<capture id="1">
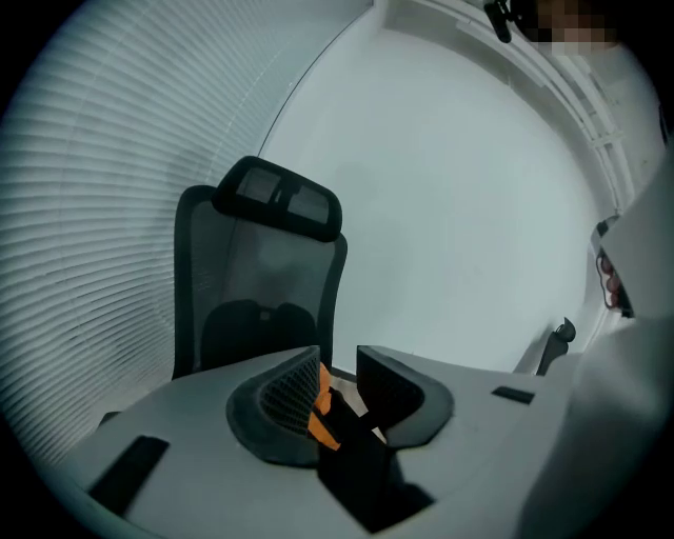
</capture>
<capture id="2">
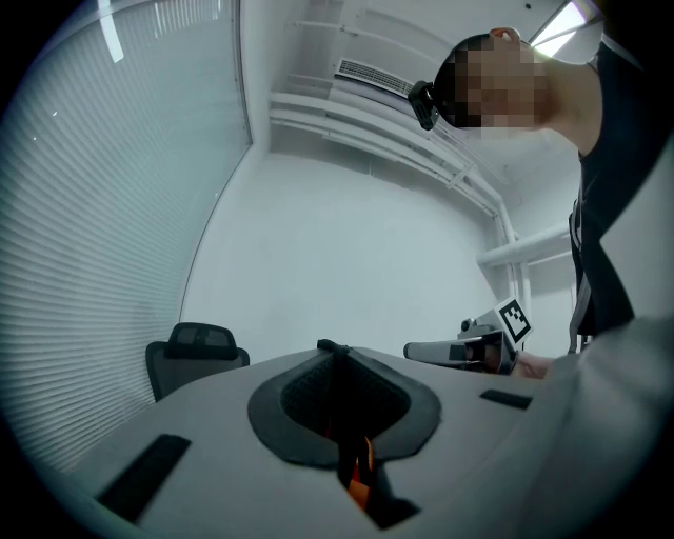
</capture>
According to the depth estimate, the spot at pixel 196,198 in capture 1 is 11.0 inches from the camera.
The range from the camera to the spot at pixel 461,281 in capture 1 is 29.6 inches.
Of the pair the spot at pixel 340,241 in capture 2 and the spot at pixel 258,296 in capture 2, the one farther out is the spot at pixel 340,241 in capture 2.
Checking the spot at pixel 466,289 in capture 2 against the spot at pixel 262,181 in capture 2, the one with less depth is the spot at pixel 262,181 in capture 2.
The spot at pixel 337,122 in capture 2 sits 43.8 inches from the camera.
